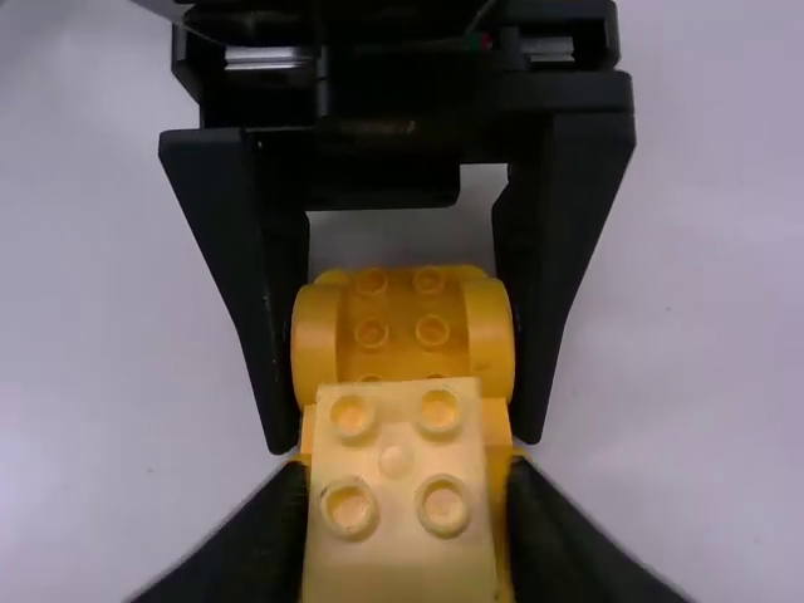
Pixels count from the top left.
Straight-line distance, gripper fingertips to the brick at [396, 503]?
Around 11 mm to the brick at [396, 503].
